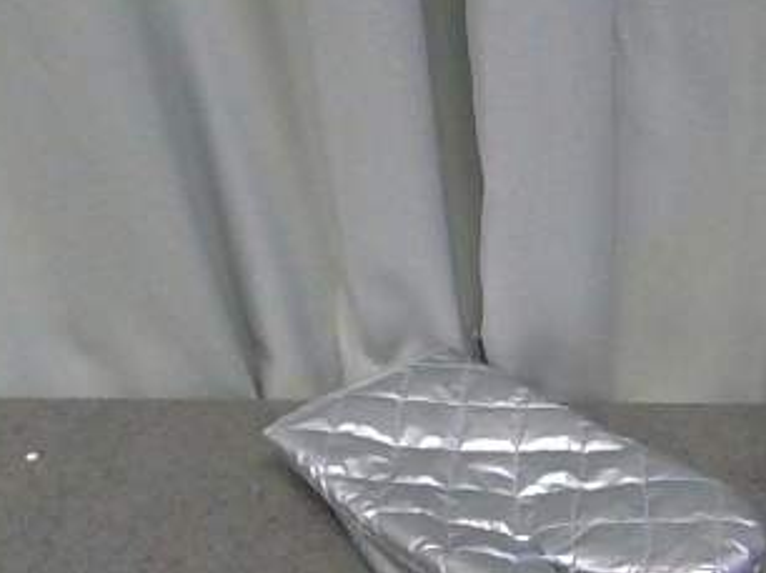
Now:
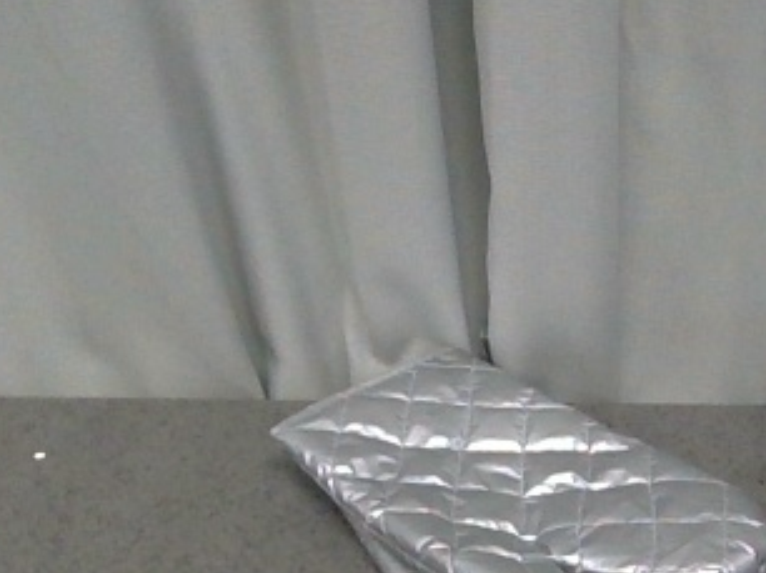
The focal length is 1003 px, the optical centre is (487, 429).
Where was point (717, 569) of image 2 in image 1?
[710, 569]
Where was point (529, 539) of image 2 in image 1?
[522, 539]
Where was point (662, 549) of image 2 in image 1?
[655, 549]
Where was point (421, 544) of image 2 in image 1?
[414, 544]
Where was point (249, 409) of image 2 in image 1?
[242, 409]
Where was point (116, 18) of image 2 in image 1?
[106, 17]
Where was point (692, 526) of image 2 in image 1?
[685, 526]
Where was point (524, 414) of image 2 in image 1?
[517, 413]
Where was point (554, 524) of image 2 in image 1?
[548, 524]
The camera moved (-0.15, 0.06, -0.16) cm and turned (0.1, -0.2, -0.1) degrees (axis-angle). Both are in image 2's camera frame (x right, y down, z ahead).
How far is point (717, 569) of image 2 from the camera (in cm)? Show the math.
In image 1: (710, 569)
Lens distortion: small
Corrected for the turn = (710, 569) rotated by (-0.1, 0.2, 0.1) degrees = (713, 571)
Shift in x = 713 - 717 = -4 px, too small to triangulate
Depth ~ 46.6 cm
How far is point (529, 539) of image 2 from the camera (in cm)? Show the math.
In image 1: (522, 539)
Lens distortion: small
Corrected for the turn = (522, 539) rotated by (-0.1, 0.2, 0.1) degrees = (525, 541)
Shift in x = 525 - 529 = -4 px, too small to triangulate
Depth ~ 50.4 cm
